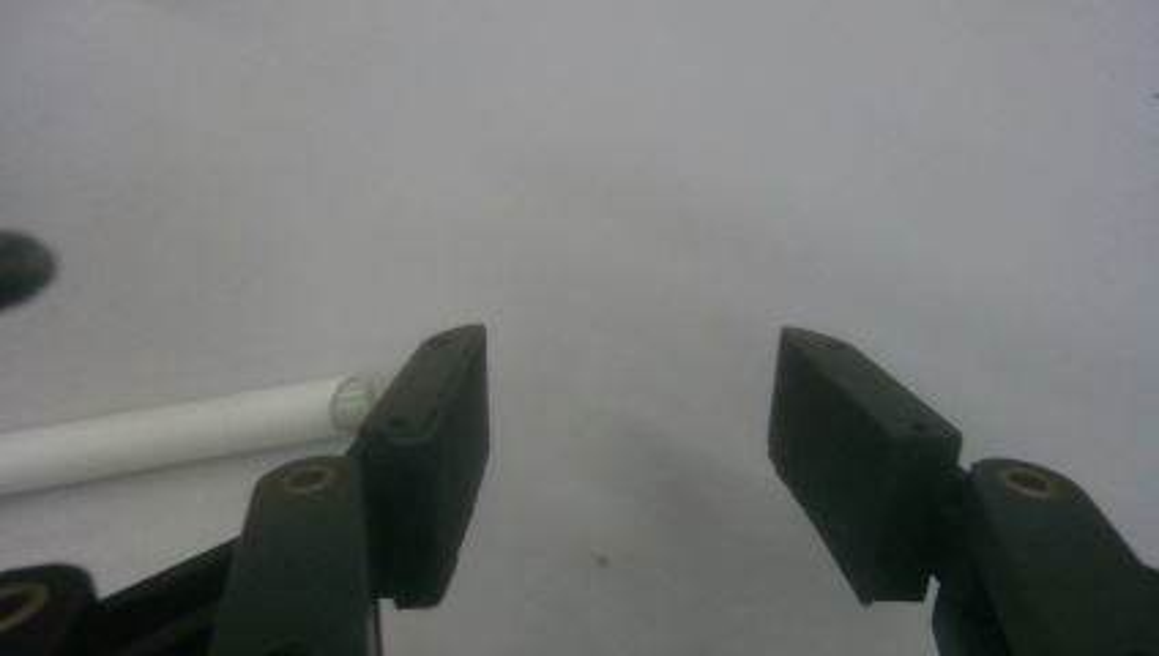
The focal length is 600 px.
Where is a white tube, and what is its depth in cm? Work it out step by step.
Location: (127, 444)
Endpoints: (180, 406), (190, 460)
Span in pixels = sqrt((190 - 180)^2 + (460 - 406)^2) = 55 px
Real span ≈ 1.2 cm
Depth = focal length * real span / span in pixels = 600 * 1.2 / 55 = 13.1 cm
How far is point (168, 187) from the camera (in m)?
0.165
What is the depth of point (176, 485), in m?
0.127
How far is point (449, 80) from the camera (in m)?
0.188
